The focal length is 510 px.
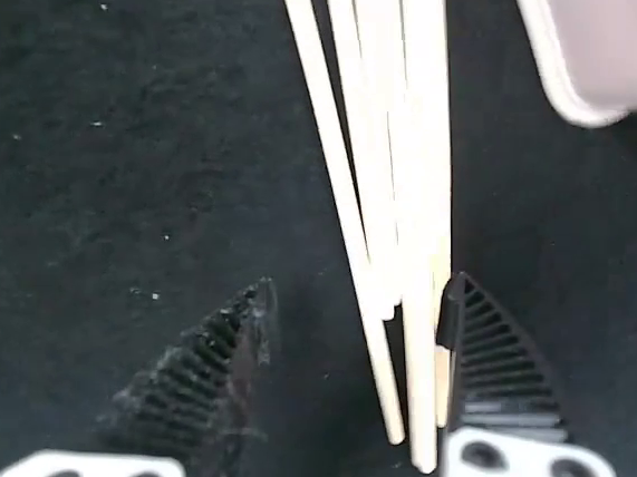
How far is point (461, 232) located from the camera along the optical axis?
15.5 cm

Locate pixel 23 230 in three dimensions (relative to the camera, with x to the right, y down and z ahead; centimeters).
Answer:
(-7.4, -0.2, 12.7)

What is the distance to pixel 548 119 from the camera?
0.154m

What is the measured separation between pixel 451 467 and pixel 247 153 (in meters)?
0.091

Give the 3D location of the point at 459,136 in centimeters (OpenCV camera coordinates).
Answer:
(4.1, -3.0, 14.8)

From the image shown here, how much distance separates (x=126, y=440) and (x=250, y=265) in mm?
66

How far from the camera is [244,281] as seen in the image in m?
0.143

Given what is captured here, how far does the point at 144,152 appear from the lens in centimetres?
12.9

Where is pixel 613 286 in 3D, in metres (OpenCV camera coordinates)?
(0.099, 0.016, 0.173)

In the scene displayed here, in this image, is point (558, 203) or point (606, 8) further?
point (558, 203)

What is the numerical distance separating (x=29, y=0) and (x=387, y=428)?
154 millimetres

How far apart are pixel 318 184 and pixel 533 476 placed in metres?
0.090

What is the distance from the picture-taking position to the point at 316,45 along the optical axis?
13.4 cm

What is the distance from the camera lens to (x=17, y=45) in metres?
0.118

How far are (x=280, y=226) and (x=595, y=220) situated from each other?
4.06 inches

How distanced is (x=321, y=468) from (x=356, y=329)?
0.154 ft

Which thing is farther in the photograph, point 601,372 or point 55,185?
point 601,372

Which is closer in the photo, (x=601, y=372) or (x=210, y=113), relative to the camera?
(x=210, y=113)

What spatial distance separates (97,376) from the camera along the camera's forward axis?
0.138 m

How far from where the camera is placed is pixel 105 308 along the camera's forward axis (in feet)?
0.444

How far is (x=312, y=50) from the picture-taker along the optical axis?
0.438 feet
